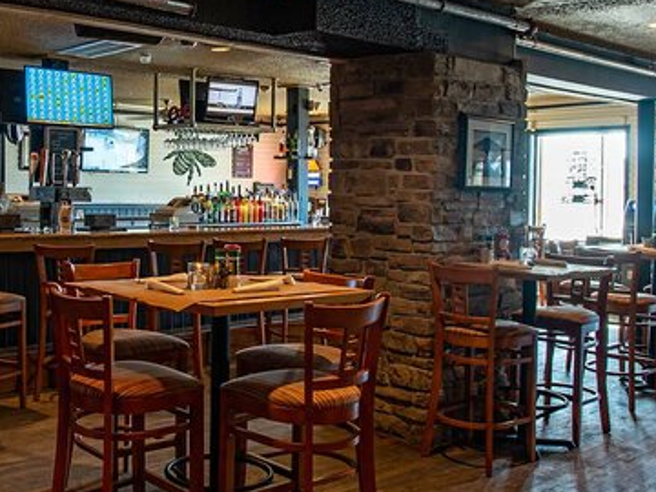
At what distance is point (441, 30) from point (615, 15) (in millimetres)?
1675

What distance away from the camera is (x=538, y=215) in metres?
14.4

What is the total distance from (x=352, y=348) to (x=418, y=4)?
95.3 inches

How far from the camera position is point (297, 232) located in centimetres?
790

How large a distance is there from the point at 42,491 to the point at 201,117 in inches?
220

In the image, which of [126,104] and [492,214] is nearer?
[492,214]

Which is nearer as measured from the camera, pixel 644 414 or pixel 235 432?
pixel 235 432

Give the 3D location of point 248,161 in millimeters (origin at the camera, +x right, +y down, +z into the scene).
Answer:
(-1575, -1675, 17101)

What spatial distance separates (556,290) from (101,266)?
5.08m

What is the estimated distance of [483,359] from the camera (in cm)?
504

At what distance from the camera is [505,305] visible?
5999 mm

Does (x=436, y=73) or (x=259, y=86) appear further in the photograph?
(x=259, y=86)

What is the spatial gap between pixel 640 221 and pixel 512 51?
16.0ft

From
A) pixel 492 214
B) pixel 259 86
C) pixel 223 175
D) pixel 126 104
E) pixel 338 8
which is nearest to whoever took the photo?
pixel 338 8

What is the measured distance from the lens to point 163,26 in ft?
16.5

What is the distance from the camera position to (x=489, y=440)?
4.94 meters

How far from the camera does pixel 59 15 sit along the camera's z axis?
467 cm

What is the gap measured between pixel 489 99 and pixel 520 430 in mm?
2165

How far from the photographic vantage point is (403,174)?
18.7 feet

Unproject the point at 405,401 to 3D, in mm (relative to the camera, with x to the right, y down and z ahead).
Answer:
(457, 962, 5596)

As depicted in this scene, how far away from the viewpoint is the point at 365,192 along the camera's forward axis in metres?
5.87

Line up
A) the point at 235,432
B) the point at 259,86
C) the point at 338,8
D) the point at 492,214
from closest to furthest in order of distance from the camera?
1. the point at 235,432
2. the point at 338,8
3. the point at 492,214
4. the point at 259,86

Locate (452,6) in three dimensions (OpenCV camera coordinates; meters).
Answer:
(0.75, -1.49, 5.56)
